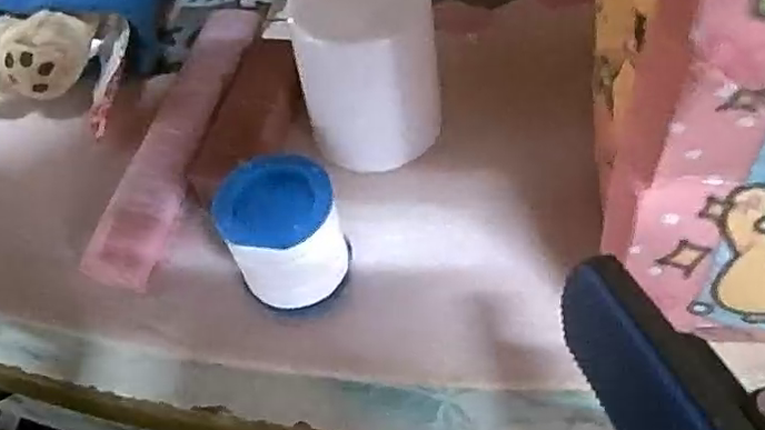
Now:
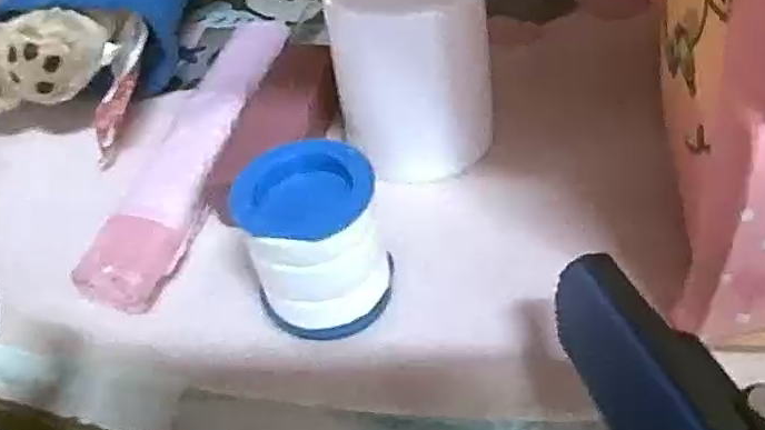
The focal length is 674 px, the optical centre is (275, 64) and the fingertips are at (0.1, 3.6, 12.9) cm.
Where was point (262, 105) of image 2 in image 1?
[236, 102]
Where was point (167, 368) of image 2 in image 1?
[162, 341]
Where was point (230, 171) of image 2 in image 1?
[211, 175]
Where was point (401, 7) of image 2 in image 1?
[359, 35]
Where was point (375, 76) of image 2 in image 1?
[335, 87]
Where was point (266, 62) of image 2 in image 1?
[238, 59]
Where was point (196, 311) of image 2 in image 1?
[185, 291]
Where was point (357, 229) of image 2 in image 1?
[321, 235]
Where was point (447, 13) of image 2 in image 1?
[400, 40]
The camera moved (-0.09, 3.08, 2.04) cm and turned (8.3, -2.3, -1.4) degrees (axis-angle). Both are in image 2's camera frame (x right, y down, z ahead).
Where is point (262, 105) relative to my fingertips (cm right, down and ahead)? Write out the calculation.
Match in image 1: (236, 102)
Lens distortion: small
Corrected for the turn = (236, 102) rotated by (-8.3, 2.3, 1.4) degrees = (261, 201)
Disparity in y = 201 - 105 = 96 px
Pixels from centre = 201 - 64 = 137 px
Depth = (focal length * move down - pixels from centre * move ahead) / disparity = (674 * 3.08 - 137 * 2.04) / 96 = (2075.92 - 279.48) / 96 = 1796.44 / 96 = 18.7 cm
Right of the camera = (x - centre x) * depth / focal length = (262 - 275) * 18.7 / 674 = -0.4 cm
Down from the camera = (y - centre y) * depth / focal length = (105 - 64) * 18.7 / 674 = 1.1 cm
Offset = (right, down, depth) - fingertips = (-0.4, 1.1, 18.7) - (0.1, 3.6, 12.9) = (-0.5, -2.5, 5.8) cm
Is that point where the fingertips would close? no
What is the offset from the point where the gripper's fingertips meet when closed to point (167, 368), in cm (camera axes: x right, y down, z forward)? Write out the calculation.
Match in image 1: (162, 341)
Lens distortion: large, but it has little effect on this depth
Corrected for the turn = (162, 341) rotated by (-8.3, 2.3, 1.4) degrees = (174, 458)
Disparity in y = 458 - 368 = 90 px
Pixels from centre = 458 - 64 = 394 px
Depth = (focal length * move down - pixels from centre * move ahead) / disparity = (674 * 3.08 - 394 * 2.04) / 90 = (2075.92 - 803.76) / 90 = 1272.16 / 90 = 14.1 cm
Right of the camera ≈ -2.5 cm
Down from the camera ≈ 7.0 cm
Offset = (right, down, depth) - fingertips = (-2.5, 7.0, 14.1) - (0.1, 3.6, 12.9) = (-2.6, 3.4, 1.2) cm
Is that point where the fingertips would close? no
